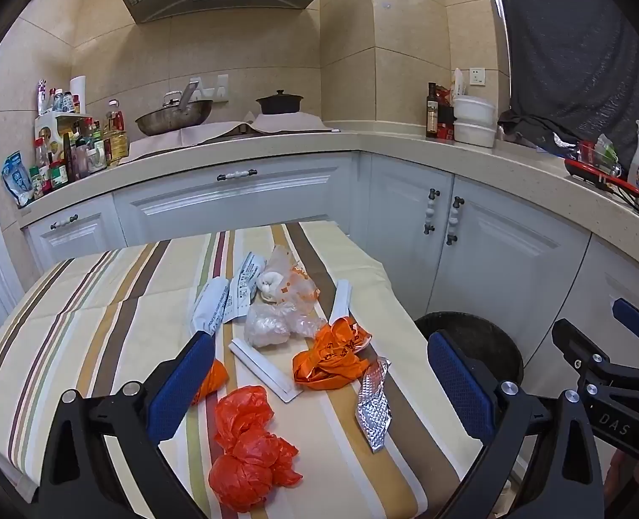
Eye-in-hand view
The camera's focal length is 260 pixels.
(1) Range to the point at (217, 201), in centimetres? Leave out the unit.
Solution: 71.2
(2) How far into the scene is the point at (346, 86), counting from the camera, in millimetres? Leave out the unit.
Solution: 963
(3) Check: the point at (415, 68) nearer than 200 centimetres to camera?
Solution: Yes.
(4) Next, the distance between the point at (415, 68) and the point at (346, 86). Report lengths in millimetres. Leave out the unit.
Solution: 319
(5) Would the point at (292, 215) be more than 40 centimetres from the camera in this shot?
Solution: Yes.
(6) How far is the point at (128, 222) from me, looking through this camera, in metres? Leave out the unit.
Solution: 0.616
